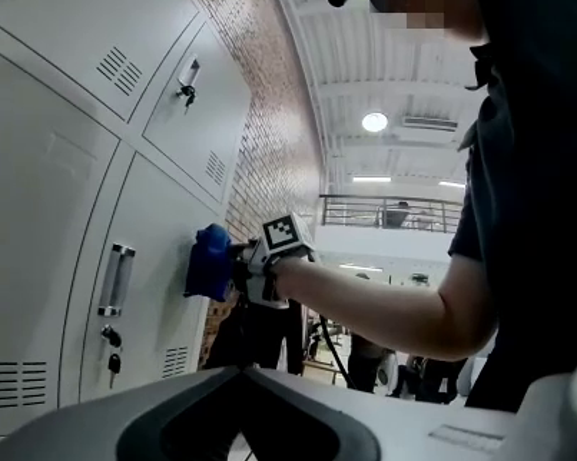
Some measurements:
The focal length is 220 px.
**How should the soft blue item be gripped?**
Pinch it gently but firmly

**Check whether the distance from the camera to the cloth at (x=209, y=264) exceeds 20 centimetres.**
Yes

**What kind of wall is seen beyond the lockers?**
A brick wall

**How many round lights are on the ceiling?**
There is one round light on the ceiling.

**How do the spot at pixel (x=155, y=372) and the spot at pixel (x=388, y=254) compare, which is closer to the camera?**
The spot at pixel (x=155, y=372)

